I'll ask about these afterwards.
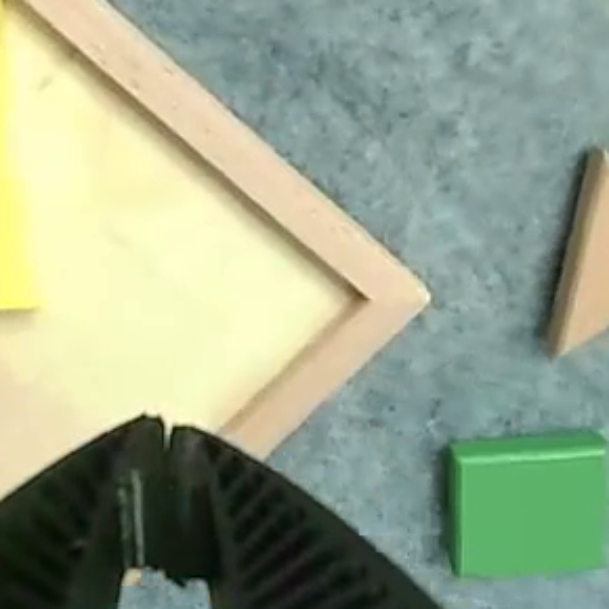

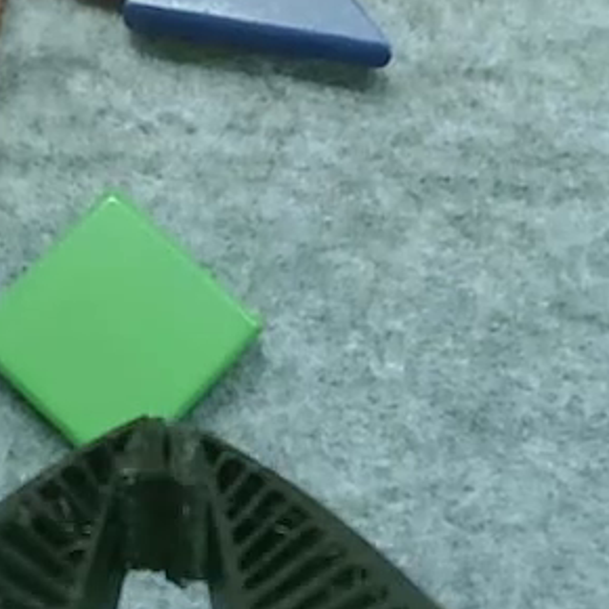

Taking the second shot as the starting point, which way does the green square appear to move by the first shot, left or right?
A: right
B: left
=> A
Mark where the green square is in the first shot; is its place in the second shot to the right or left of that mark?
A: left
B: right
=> A
